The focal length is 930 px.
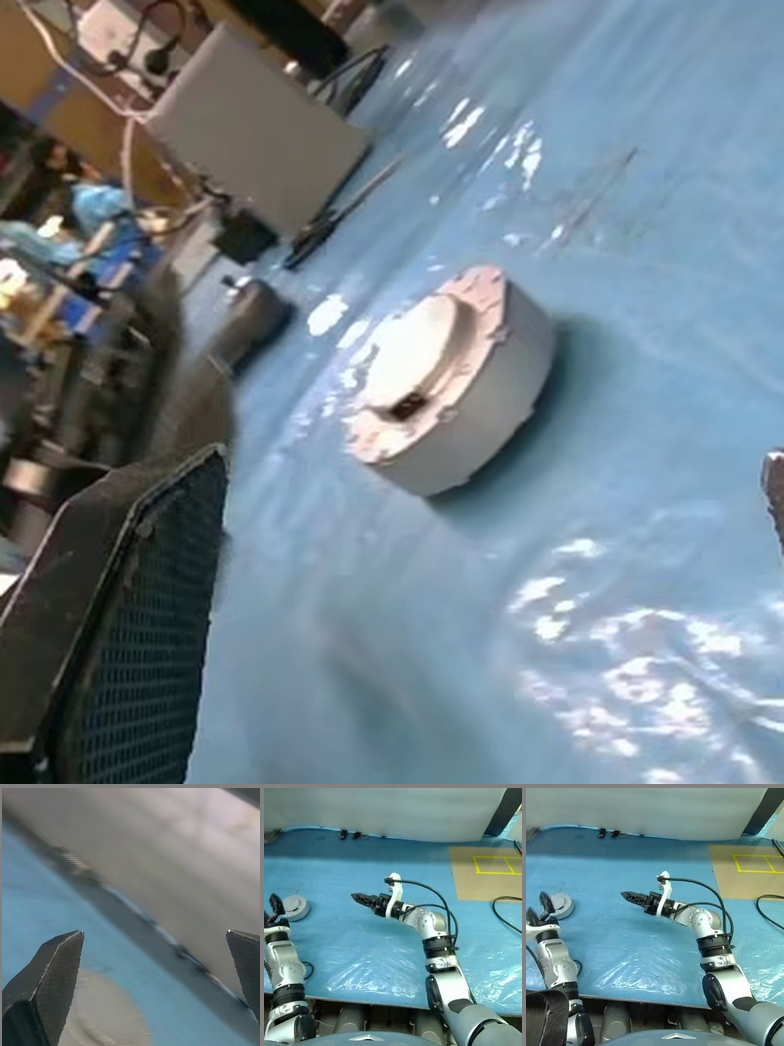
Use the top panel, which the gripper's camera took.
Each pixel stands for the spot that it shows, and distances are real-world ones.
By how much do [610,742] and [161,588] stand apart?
6.85 inches

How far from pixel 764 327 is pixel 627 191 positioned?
131 mm

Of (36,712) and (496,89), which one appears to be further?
(496,89)

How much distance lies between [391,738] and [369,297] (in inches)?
12.51

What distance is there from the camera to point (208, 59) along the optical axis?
29.46 inches

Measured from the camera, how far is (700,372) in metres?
0.279

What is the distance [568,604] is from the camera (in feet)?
0.864

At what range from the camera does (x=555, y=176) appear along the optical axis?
0.445m

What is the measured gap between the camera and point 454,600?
0.312 m

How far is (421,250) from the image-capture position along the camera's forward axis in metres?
0.538

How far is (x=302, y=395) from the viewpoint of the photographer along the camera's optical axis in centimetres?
55.6

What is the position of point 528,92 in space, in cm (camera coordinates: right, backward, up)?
(8.2, -54.6, 17.7)

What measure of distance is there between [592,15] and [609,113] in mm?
134

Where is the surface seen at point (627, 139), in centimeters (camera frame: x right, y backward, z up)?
(10.4, -40.7, 11.1)

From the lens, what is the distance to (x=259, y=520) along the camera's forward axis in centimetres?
49.1

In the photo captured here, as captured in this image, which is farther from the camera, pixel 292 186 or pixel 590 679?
pixel 292 186

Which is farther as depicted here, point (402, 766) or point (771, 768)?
point (402, 766)

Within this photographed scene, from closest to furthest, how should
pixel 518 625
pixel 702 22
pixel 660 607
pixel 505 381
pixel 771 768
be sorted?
1. pixel 771 768
2. pixel 660 607
3. pixel 518 625
4. pixel 505 381
5. pixel 702 22

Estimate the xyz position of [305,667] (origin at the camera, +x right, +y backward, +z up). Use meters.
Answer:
(-0.034, -0.364, -0.109)

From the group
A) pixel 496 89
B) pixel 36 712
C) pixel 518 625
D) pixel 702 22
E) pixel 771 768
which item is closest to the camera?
pixel 36 712

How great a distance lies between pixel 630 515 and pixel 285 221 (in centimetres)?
57.0

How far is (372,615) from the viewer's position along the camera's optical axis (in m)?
0.349

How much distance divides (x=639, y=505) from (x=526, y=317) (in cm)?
9.3
